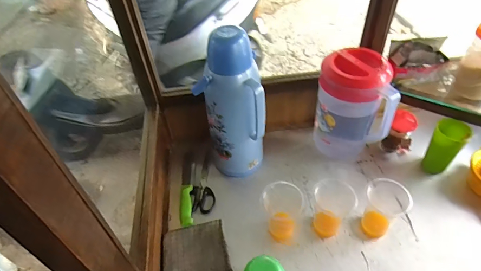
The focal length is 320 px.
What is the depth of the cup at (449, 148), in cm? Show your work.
Endpoints: (461, 121), (423, 171)
Real size ≈ 15.5 cm
Size in the image = √((461 − 423)² + (171 − 121)²) = 63 px
Depth = focal length × real size / size in the image = 320 × 15.5 / 63 = 78.7 cm
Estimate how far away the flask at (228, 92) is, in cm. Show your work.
Endpoints: (211, 31), (254, 172)
Real size ≈ 33.8 cm
Size in the image = √((254 − 211)² + (172 − 31)²) = 147 px
Depth = focal length × real size / size in the image = 320 × 33.8 / 147 = 73.6 cm
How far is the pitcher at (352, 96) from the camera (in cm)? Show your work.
Endpoints: (352, 47), (352, 159)
Real size ≈ 28.1 cm
Size in the image = 159 − 47 = 112 px
Depth = focal length × real size / size in the image = 320 × 28.1 / 112 = 80.3 cm
